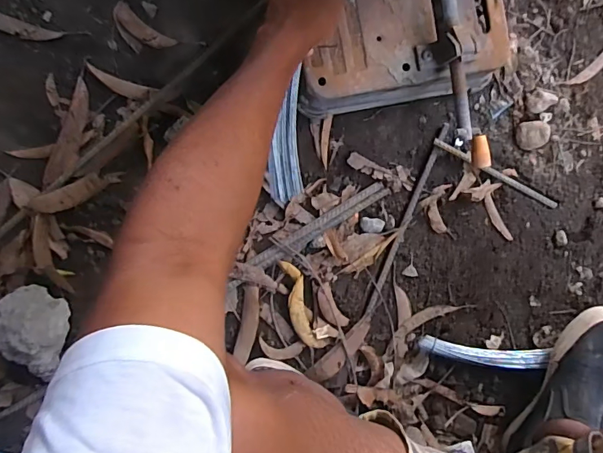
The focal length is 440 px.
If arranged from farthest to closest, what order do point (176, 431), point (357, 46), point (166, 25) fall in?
point (166, 25) → point (357, 46) → point (176, 431)

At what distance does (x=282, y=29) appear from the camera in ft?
1.292

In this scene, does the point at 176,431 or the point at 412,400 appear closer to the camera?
the point at 176,431

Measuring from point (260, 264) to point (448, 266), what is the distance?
274mm

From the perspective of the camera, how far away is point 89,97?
0.600m

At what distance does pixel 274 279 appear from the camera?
62.6 cm

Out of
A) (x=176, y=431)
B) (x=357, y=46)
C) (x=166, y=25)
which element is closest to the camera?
(x=176, y=431)

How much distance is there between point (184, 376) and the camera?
221mm

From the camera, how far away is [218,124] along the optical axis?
324mm

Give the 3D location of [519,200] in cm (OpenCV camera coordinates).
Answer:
(32.0, -3.7, 62.7)

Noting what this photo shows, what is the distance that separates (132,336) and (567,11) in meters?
0.707

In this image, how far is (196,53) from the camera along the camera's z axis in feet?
1.907

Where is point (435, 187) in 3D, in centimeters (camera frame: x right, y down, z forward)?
(19.4, -5.6, 62.6)

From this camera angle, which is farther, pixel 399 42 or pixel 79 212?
pixel 79 212

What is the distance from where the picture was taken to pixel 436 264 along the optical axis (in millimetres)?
636

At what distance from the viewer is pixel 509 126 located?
62.2 cm

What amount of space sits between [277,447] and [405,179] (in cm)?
43.5

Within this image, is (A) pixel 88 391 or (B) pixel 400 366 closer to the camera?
(A) pixel 88 391

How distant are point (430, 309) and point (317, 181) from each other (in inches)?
9.87

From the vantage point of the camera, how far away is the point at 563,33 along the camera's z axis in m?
0.617

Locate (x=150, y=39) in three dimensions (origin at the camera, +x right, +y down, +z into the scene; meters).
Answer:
(-0.195, -0.244, 0.582)

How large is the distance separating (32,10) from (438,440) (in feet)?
2.660

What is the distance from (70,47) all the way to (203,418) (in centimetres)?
56.4
